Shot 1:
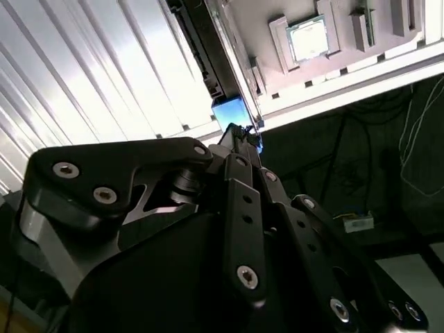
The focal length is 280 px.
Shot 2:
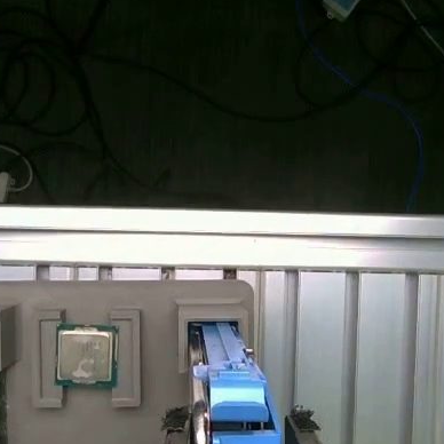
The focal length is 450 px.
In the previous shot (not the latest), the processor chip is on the right.
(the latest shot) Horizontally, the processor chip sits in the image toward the left.
